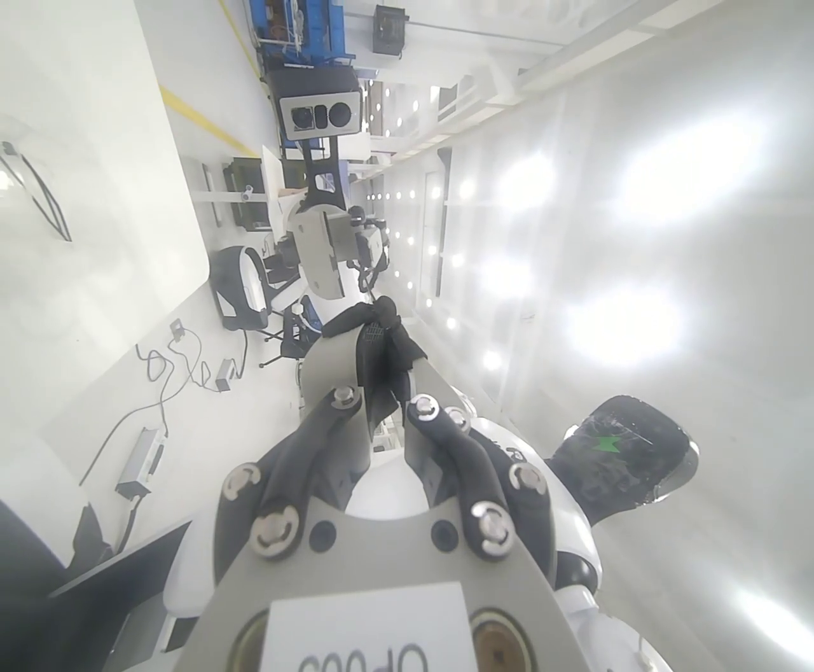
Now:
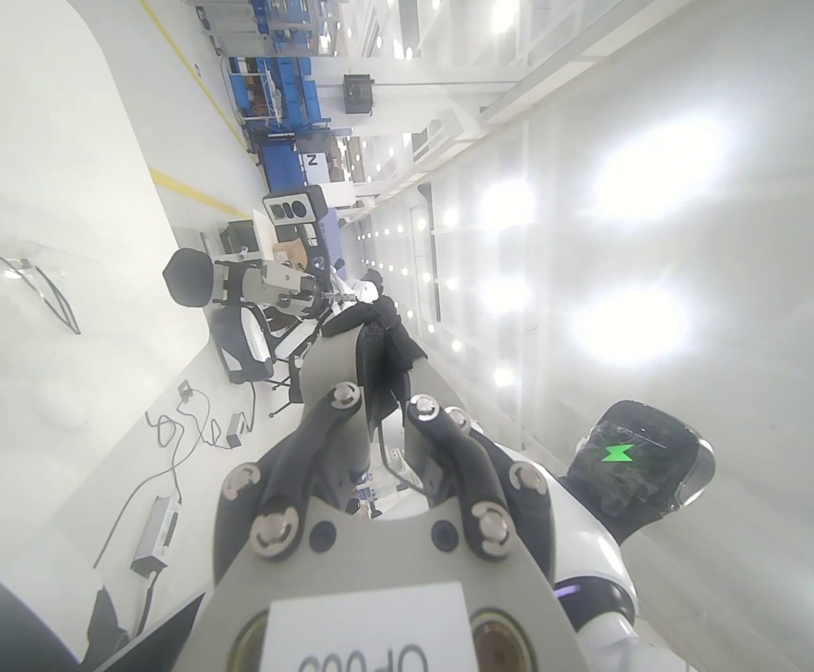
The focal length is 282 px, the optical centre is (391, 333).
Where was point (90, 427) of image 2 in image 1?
[82, 347]
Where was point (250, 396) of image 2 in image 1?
[242, 344]
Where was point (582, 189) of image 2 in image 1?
[608, 179]
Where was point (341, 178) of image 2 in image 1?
[357, 128]
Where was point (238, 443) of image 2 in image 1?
[226, 387]
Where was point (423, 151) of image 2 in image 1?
[450, 111]
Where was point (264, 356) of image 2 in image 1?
[260, 306]
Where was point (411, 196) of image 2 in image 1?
[429, 160]
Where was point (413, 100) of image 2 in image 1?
[448, 48]
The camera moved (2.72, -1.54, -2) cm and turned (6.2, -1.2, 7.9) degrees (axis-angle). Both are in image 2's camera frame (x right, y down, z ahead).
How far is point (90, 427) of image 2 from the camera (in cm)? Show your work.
Match in image 1: (82, 347)
Lens distortion: small
Corrected for the turn = (82, 347) rotated by (-6.2, 1.2, -7.9) degrees = (96, 419)
Parallax in y = 419 - 427 = -8 px, too small to triangulate
Estimated depth ≈ 33.1 cm
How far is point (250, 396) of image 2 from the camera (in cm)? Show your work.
Match in image 1: (242, 344)
Lens distortion: small
Corrected for the turn = (242, 344) rotated by (-6.2, 1.2, -7.9) degrees = (252, 395)
Parallax in x = 252 - 250 = 2 px, too small to triangulate
Estimated depth ≈ 295.6 cm
